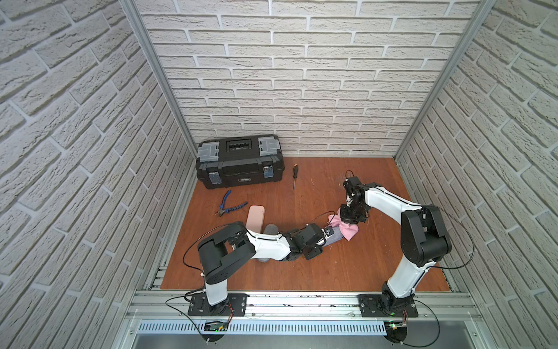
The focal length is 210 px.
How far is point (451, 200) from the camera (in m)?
0.859
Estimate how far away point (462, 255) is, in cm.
80.8
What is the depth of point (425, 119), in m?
1.030
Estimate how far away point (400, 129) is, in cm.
112.7
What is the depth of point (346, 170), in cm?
116.5
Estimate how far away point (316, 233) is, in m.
0.683
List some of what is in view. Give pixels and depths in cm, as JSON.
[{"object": "black plastic toolbox", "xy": [257, 159], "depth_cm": 97.1}, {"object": "blue handled pliers", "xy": [222, 210], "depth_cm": 98.3}, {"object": "black handled screwdriver", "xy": [295, 167], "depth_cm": 114.9}]
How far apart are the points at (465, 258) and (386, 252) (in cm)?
27.4
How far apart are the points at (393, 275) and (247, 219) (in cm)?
59.7
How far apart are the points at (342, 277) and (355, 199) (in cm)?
32.6
